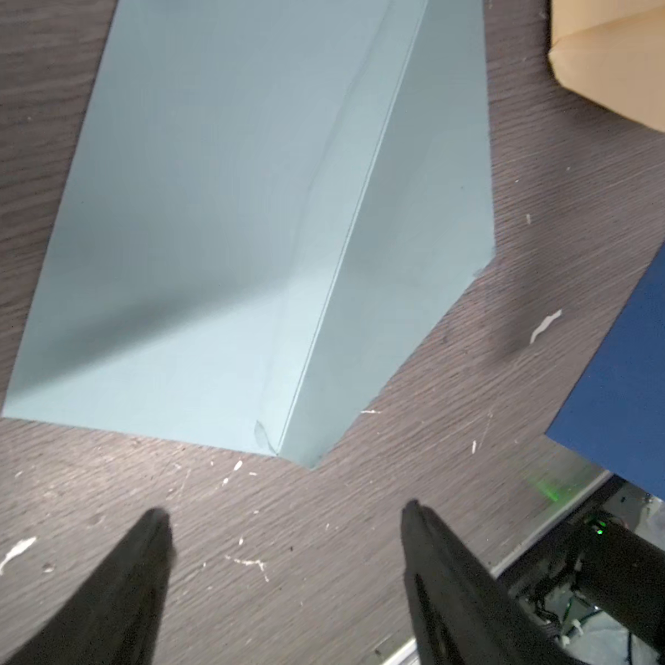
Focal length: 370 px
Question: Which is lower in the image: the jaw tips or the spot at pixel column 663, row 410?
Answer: The jaw tips

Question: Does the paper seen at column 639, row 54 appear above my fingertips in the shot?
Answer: Yes

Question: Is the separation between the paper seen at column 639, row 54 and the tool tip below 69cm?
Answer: Yes

